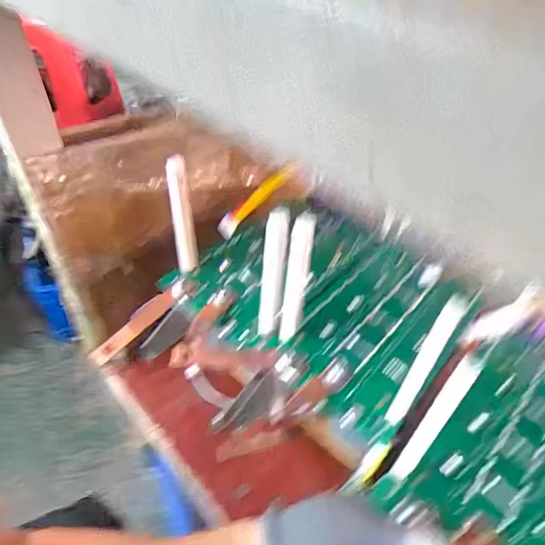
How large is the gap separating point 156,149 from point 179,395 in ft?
1.016

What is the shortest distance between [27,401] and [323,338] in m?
0.942

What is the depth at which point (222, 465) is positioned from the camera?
473 mm

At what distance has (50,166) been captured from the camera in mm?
371

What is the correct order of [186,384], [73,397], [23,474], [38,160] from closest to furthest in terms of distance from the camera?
1. [38,160]
2. [186,384]
3. [23,474]
4. [73,397]

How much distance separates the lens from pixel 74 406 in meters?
1.015

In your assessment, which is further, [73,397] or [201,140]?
[73,397]

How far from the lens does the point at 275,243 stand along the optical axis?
32.6 centimetres

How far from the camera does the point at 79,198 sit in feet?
1.292

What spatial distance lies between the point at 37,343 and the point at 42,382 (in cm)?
11.4

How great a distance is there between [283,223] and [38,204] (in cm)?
23.8

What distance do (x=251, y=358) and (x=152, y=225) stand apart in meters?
0.199

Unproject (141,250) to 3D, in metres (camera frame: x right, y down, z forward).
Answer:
(-0.149, -0.025, 0.471)

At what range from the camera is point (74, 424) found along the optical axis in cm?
98.1

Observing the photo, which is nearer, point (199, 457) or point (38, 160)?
point (38, 160)

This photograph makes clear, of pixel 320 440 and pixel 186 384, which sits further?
pixel 186 384

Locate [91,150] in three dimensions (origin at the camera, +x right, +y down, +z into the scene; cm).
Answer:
(-16.4, -11.1, 37.4)

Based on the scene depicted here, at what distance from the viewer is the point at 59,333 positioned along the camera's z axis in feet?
3.657

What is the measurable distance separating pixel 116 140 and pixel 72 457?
32.21 inches

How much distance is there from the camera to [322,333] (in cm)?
39.4

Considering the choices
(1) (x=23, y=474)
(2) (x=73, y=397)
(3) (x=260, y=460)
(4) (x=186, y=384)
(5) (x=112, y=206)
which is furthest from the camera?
(2) (x=73, y=397)

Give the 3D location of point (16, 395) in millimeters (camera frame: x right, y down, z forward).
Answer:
(-638, 307, 1027)

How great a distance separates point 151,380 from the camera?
1.782ft
